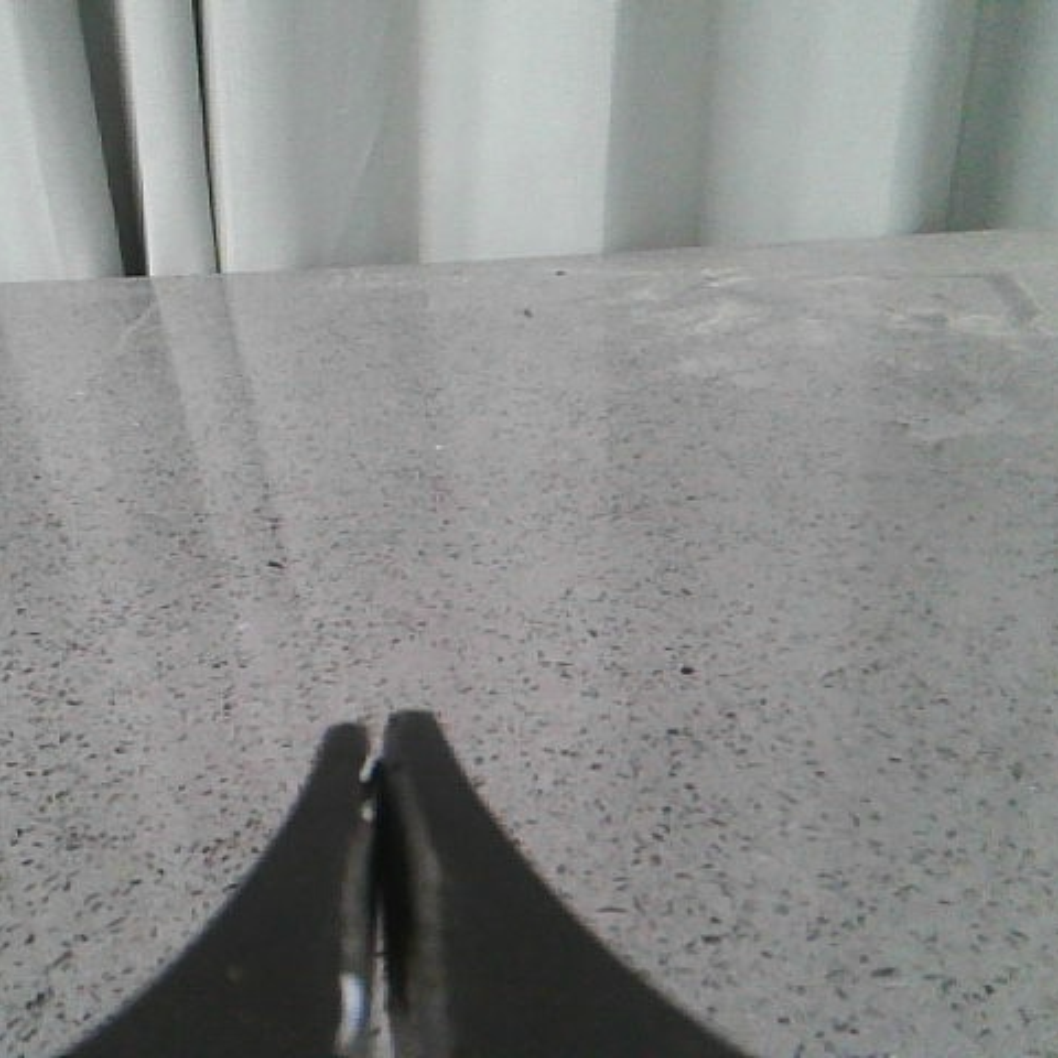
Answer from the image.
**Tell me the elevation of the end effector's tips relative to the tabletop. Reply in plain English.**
The tips are 3.2 inches up.

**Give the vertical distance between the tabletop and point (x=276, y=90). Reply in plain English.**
Its height is 4.0 inches.

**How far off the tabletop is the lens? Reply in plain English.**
It's 6.3 inches up.

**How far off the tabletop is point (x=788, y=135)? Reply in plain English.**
Its height is 2.3 inches.

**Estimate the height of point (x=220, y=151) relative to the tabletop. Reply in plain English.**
Its height is 2.8 inches.

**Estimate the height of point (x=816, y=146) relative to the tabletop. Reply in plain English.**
It's 2.1 inches up.

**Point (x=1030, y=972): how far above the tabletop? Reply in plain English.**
Its height is 0.0 inches.

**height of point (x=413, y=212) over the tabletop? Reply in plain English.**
It's 1.1 inches up.

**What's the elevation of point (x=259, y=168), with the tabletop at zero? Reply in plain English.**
Its height is 2.4 inches.

